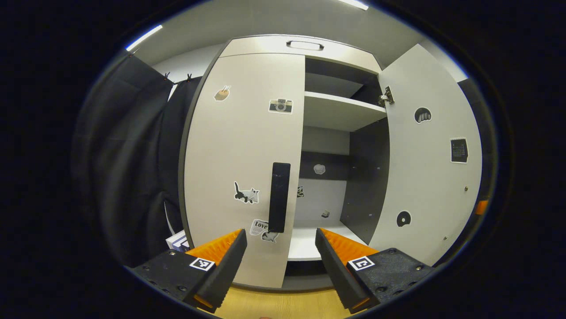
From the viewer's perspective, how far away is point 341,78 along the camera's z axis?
0.39 metres

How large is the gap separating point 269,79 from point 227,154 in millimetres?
226

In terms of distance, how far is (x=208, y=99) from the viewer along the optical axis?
28.4 centimetres

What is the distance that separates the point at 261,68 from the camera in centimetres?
28.7

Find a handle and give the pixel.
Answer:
(305, 44)

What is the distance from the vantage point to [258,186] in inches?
10.98

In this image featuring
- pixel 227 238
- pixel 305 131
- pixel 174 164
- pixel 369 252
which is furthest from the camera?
pixel 174 164

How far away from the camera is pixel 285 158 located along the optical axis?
0.28 meters

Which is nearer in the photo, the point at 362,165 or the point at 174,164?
the point at 362,165

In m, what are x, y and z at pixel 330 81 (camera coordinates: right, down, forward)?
(0.182, -0.342, 0.433)

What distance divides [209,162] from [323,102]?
31.8 centimetres

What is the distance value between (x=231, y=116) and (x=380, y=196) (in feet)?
1.53

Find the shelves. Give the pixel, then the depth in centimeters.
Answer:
(340, 110), 35.7 centimeters

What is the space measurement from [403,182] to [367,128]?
0.27 meters

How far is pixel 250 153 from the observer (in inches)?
11.03

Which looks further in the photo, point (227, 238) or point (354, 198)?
point (354, 198)

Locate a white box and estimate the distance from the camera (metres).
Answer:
(177, 241), 0.356 metres

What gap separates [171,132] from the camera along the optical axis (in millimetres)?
816

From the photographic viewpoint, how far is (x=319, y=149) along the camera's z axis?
58.8 centimetres

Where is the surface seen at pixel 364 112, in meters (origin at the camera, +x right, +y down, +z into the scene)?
(0.234, -0.160, 0.332)
